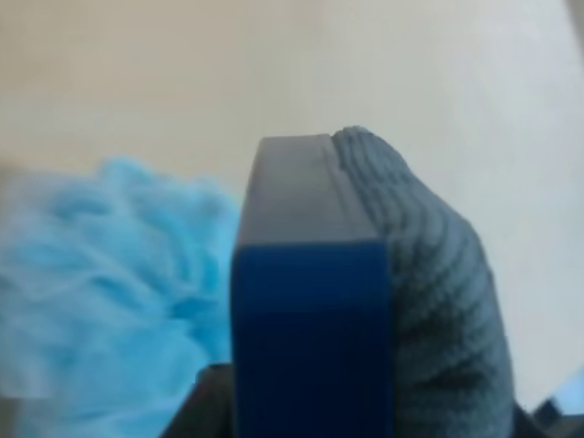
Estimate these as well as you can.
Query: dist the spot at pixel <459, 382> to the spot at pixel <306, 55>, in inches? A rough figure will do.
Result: Straight line: 20 in.
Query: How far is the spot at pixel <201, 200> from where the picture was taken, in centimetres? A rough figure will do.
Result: I'd say 37 cm.
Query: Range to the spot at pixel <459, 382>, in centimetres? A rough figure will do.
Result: It's roughly 8 cm from the lens.
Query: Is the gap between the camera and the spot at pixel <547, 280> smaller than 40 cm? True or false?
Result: false
